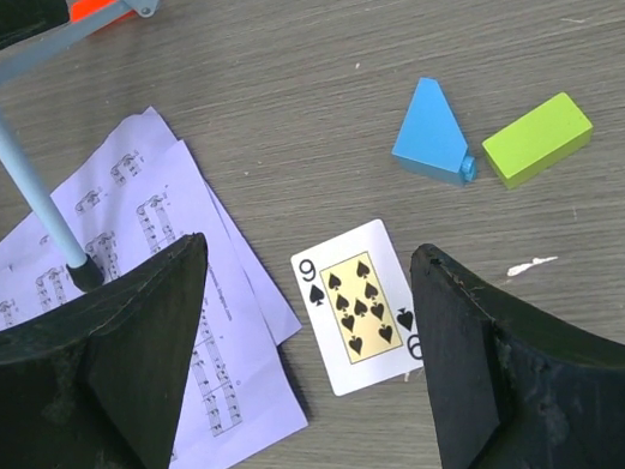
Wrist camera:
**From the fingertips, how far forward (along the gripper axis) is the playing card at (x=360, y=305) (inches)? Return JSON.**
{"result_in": 2.5}

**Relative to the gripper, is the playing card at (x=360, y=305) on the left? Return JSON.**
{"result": false}

